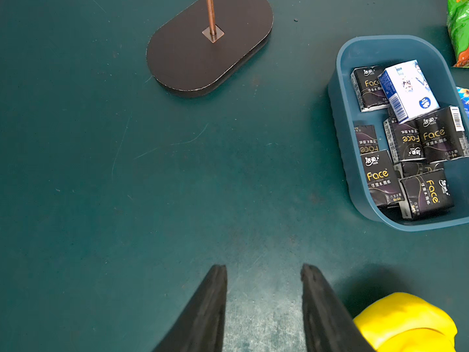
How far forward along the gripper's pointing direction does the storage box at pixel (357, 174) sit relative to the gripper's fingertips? 16.2cm along the approach axis.
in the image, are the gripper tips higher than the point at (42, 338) Yes.
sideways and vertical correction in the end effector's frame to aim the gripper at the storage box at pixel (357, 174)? It's 11.1cm right and 4.9cm down in the gripper's frame.
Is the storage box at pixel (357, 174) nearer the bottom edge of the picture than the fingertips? No.
